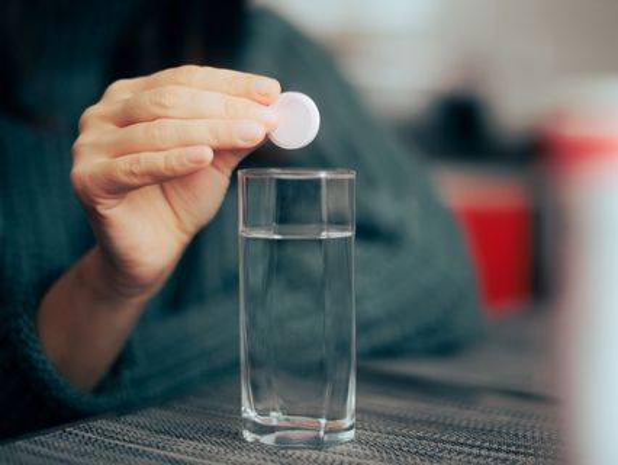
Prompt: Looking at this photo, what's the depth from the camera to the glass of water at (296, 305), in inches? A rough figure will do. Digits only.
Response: 24

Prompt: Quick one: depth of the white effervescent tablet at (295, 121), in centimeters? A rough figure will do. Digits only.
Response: 63

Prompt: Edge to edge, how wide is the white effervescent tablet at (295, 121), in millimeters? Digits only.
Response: 26

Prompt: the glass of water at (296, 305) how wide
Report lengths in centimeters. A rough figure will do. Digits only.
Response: 5

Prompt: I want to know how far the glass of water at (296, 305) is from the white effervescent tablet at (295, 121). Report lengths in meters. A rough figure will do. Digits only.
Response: 0.09

